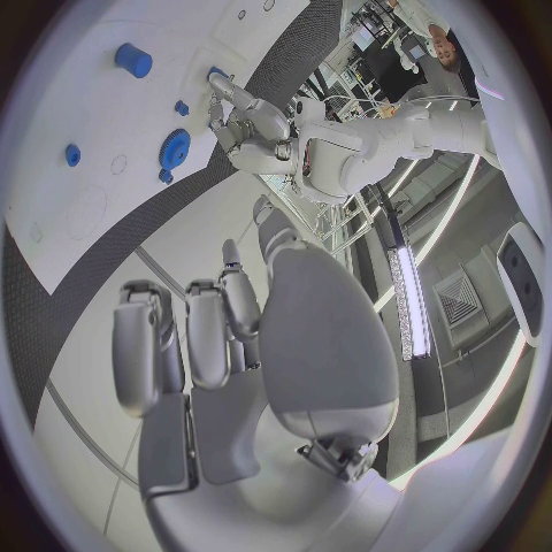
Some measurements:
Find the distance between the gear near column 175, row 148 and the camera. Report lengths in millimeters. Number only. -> 187
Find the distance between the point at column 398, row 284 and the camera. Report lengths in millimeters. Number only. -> 507
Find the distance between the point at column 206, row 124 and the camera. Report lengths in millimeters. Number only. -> 233
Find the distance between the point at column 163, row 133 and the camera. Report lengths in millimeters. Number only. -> 159
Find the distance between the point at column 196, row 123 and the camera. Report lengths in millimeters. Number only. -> 205
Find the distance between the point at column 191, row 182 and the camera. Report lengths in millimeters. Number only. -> 354
